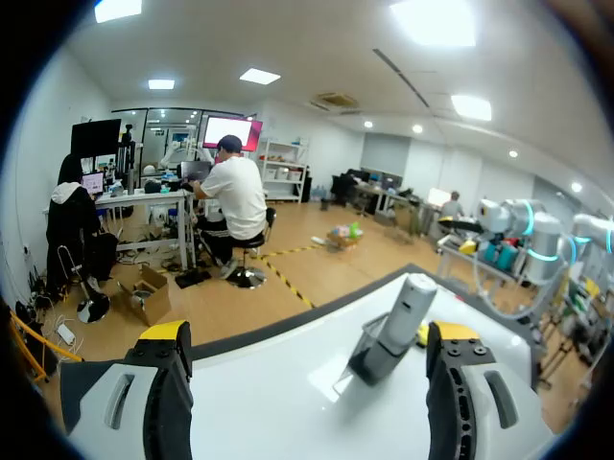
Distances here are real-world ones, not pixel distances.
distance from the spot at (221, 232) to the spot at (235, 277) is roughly forty-seven centimetres
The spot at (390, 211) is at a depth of four hundred sixty-one centimetres.
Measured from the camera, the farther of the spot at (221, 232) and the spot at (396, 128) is the spot at (396, 128).
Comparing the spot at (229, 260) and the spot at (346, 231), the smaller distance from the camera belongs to the spot at (229, 260).
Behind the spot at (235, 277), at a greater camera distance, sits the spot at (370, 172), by three hundred eighty-six centimetres.
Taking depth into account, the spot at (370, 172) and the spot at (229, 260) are five hundred six centimetres apart.
